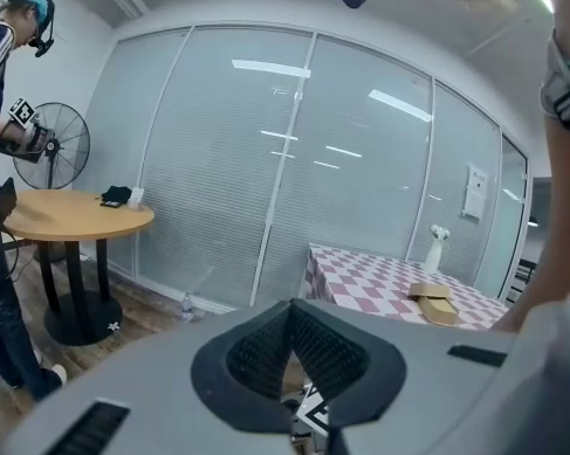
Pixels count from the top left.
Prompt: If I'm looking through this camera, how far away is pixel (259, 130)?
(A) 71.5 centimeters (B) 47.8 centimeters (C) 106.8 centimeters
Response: (C) 106.8 centimeters

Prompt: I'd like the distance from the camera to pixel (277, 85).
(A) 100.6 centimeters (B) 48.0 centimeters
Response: (A) 100.6 centimeters

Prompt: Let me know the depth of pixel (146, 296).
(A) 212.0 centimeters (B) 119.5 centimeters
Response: (B) 119.5 centimeters

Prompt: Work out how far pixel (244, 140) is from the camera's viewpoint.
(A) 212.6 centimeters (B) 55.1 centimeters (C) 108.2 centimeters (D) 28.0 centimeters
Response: (C) 108.2 centimeters

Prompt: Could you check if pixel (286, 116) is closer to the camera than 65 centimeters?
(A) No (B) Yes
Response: (A) No

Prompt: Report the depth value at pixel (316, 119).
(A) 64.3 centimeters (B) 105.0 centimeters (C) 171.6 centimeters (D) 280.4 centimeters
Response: (B) 105.0 centimeters

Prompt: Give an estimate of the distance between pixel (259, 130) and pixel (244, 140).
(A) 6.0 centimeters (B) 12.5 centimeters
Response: (B) 12.5 centimeters

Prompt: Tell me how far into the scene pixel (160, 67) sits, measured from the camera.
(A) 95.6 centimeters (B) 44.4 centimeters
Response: (A) 95.6 centimeters

